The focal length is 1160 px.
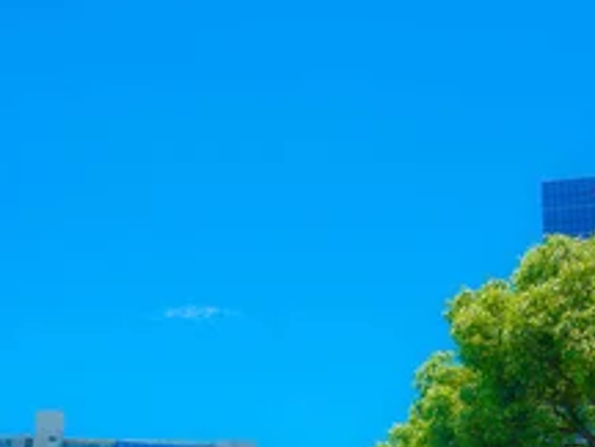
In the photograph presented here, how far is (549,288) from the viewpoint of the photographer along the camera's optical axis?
15258 mm

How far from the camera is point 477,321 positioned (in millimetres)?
15908

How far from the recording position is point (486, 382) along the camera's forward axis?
15588 millimetres

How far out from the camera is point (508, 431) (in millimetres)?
14937

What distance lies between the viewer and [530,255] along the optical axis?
55.3 ft

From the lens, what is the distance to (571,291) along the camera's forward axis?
50.2 ft

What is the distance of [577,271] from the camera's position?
1541 centimetres

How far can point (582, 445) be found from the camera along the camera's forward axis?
52.8ft

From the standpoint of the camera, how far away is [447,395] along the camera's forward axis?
1747cm

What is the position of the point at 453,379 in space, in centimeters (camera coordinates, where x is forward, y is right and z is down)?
(1865, 255, 254)
